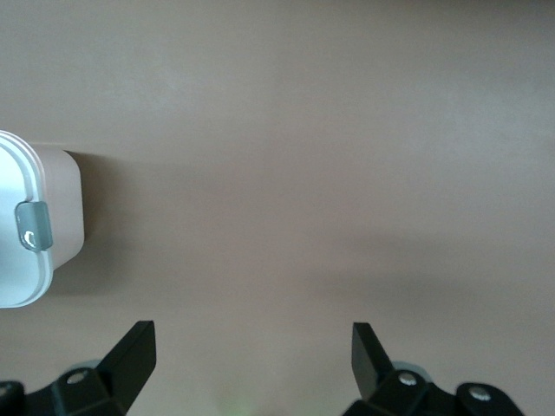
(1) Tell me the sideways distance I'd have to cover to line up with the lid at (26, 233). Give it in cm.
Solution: 31.7 left
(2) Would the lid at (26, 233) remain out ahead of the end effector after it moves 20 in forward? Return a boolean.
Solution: False
